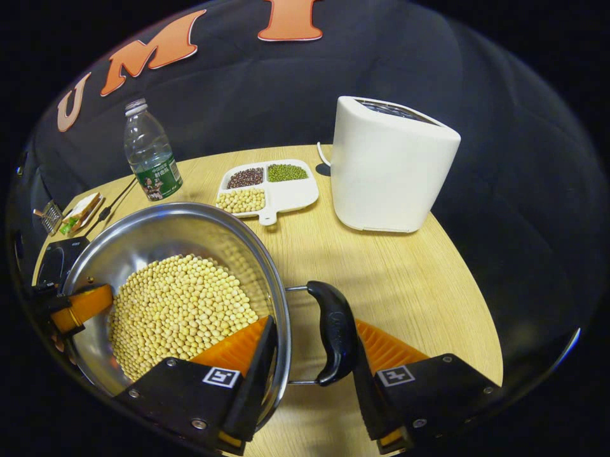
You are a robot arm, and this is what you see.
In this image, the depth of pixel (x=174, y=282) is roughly 183 mm.
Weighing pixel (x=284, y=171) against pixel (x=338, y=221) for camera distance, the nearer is pixel (x=338, y=221).
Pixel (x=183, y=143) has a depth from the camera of 460 mm.
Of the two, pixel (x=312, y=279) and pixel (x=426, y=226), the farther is pixel (x=426, y=226).
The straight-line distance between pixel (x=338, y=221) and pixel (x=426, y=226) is 129 mm.
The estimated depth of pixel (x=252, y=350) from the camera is 88 mm.
